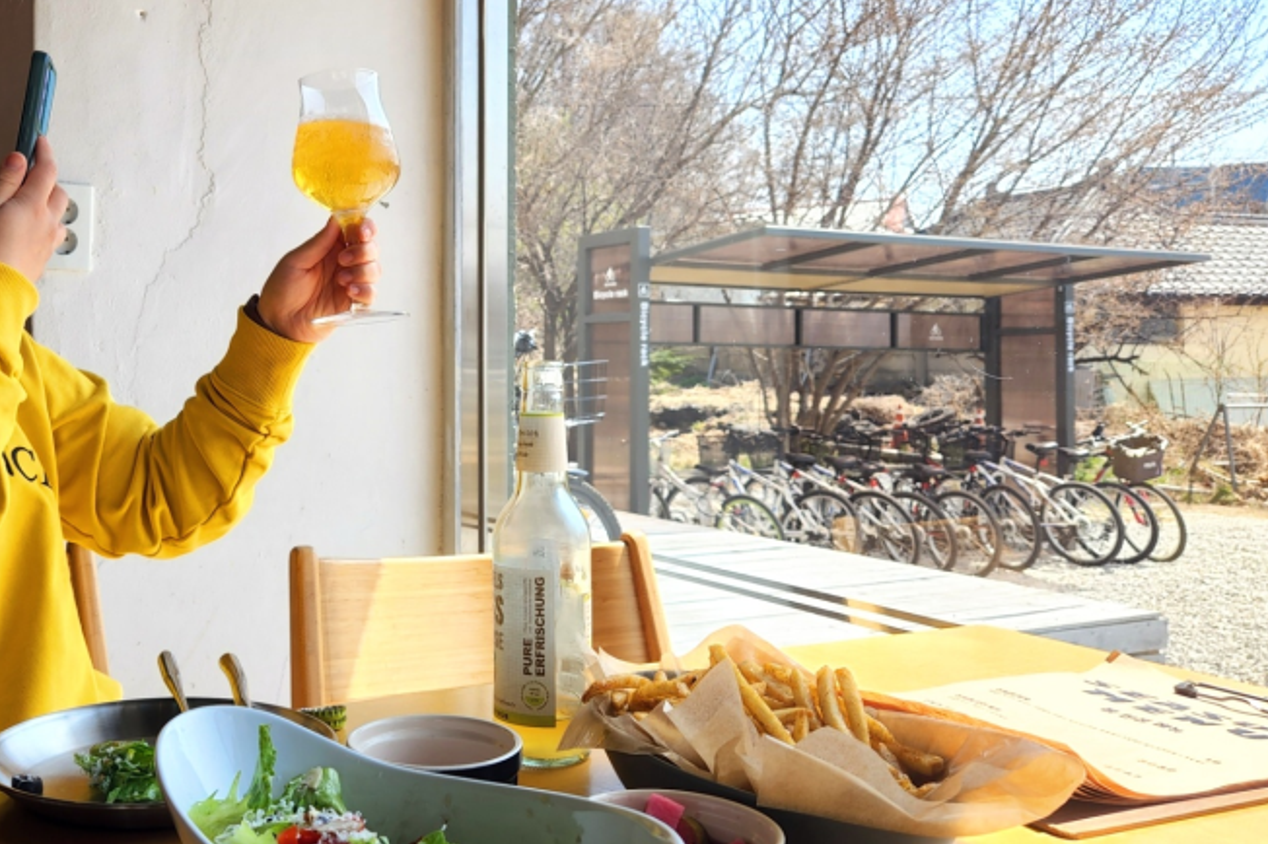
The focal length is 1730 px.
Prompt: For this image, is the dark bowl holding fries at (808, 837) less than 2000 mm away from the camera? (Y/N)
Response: Y

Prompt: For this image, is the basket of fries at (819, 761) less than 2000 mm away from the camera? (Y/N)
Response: Y

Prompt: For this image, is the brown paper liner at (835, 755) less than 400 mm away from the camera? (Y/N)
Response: N

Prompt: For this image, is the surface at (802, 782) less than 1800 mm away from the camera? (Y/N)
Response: Y

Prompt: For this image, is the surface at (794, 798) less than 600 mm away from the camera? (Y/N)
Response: N

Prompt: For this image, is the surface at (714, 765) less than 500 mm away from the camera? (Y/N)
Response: N

